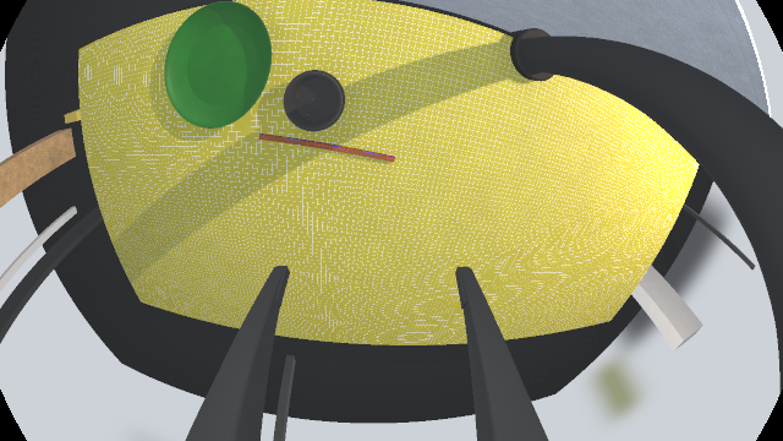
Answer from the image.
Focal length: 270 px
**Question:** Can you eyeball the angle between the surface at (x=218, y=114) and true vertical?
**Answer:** roughly 63°

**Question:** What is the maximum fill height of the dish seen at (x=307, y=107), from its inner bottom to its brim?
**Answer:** roughly 1.9cm

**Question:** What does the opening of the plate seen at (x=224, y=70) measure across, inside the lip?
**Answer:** roughly 19.8cm

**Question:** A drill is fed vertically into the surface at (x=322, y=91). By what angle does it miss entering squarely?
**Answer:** roughly 0°

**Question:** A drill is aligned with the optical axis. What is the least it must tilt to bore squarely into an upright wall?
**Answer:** roughly 59°

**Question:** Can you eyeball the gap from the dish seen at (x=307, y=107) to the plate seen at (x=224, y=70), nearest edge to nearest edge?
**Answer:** roughly 3.2cm

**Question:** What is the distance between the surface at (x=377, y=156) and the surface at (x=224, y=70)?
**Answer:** roughly 28.7cm

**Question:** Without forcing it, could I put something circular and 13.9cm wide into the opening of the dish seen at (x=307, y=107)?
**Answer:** no

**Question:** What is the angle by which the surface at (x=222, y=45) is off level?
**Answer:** roughly 0°

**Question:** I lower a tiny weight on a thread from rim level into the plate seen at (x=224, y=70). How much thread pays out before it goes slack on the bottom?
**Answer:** roughly 2.3cm

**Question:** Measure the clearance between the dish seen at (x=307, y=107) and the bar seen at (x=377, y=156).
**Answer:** roughly 2.6cm

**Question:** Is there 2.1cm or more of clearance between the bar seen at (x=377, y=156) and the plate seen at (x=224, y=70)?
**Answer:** yes

